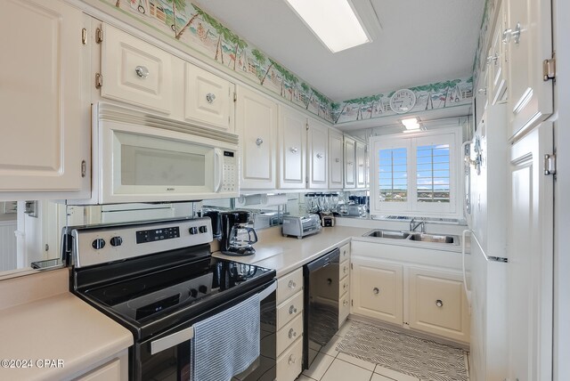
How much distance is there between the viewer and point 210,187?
1.48 meters

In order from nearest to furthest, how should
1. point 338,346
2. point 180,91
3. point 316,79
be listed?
point 180,91, point 338,346, point 316,79

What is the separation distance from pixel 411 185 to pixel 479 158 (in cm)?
183

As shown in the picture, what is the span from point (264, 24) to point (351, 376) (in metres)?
2.52

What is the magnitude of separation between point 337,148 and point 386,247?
1.29m

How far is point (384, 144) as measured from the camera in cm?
302

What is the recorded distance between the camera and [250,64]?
2010 millimetres

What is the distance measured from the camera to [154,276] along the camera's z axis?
1.37 m

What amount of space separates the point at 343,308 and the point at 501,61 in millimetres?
2070

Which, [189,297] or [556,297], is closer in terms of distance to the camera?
[556,297]

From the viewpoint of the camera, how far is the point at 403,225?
279cm

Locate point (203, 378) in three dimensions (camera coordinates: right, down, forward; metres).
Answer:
(-0.32, 0.73, 1.01)

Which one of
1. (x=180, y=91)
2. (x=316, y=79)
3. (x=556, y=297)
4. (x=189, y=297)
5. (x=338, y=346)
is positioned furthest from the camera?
(x=316, y=79)

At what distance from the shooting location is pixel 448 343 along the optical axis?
7.13 feet

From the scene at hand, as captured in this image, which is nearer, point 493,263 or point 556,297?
point 556,297

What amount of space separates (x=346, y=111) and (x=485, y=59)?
1.70 m

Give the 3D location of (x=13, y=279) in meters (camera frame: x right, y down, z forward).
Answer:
(-1.08, 0.36, 1.04)

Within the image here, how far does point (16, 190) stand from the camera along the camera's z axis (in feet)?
2.90

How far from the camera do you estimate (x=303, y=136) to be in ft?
8.07

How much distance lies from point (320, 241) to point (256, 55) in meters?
1.64

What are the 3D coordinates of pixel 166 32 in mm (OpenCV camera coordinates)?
(-648, -861, 1420)

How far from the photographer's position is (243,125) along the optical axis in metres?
1.79

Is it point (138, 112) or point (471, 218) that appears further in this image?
point (471, 218)
